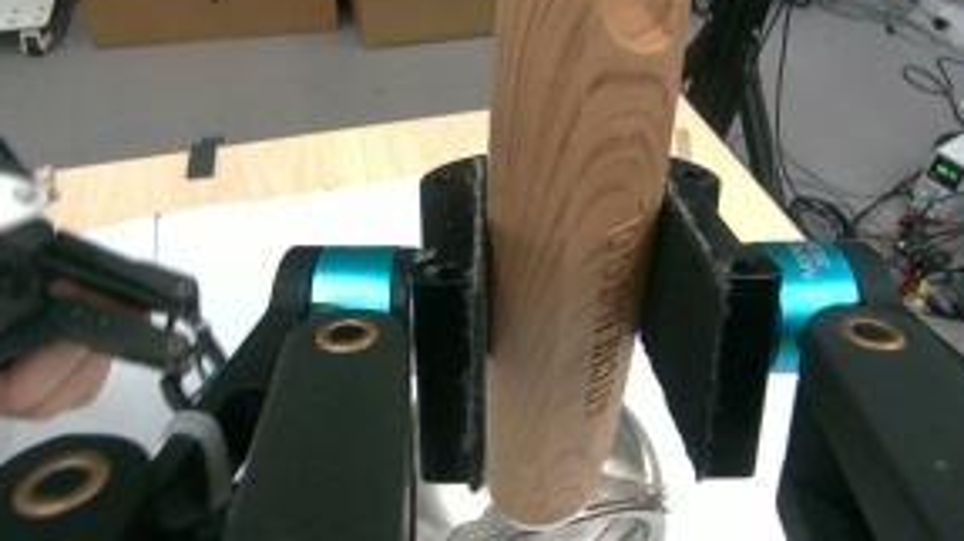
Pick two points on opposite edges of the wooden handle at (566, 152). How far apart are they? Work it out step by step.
True size ≈ 2.1 cm
Opposite edges: (493, 146), (667, 162)
Size in pixels = sqrt((667 - 493)^2 + (162 - 146)^2) = 175 px
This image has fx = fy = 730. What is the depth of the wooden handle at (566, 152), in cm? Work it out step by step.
Depth = focal length * true size / size in pixels = 730 * 2.1 / 175 = 8.8 cm
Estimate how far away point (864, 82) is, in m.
1.992
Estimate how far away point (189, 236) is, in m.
0.513
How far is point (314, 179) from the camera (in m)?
0.586
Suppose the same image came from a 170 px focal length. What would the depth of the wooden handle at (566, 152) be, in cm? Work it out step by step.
Depth = focal length * true size / size in pixels = 170 * 2.1 / 175 = 2.0 cm
